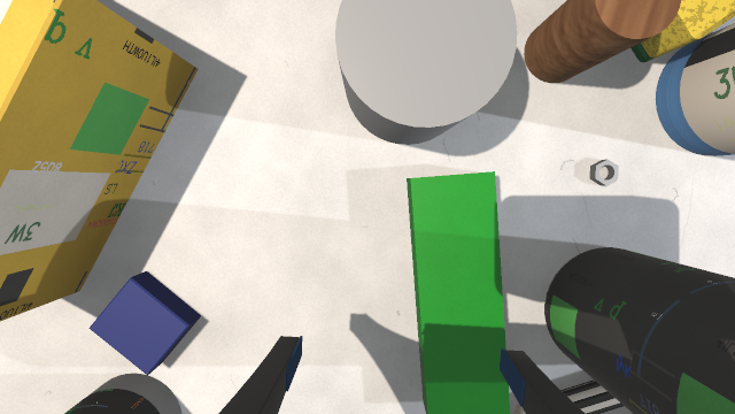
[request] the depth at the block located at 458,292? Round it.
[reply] 18 cm.
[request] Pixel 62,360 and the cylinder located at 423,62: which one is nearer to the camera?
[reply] The cylinder located at 423,62.
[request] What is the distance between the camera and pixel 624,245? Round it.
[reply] 20 cm.
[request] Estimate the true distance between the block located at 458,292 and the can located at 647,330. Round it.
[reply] 7 cm.
